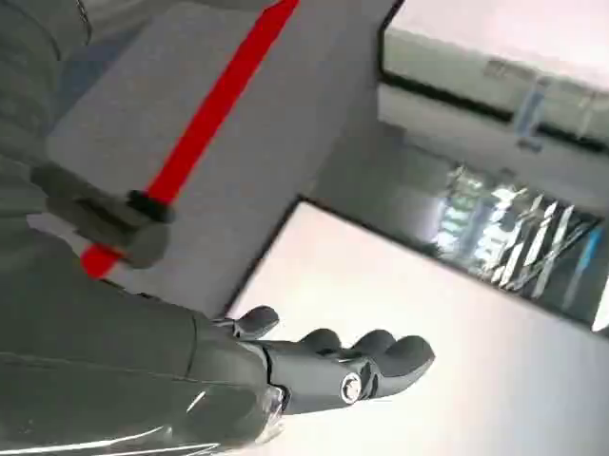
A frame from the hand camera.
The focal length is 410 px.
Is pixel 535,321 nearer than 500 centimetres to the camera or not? Yes.
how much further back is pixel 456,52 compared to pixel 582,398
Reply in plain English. The extra depth of pixel 456,52 over pixel 582,398 is 82 centimetres.
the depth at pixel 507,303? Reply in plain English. From the viewpoint of this photo, pixel 507,303 is 233 centimetres away.
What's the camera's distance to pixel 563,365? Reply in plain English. The range from the camera to pixel 563,365 is 215 centimetres.
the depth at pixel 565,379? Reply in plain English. Pixel 565,379 has a depth from the camera of 212 centimetres.
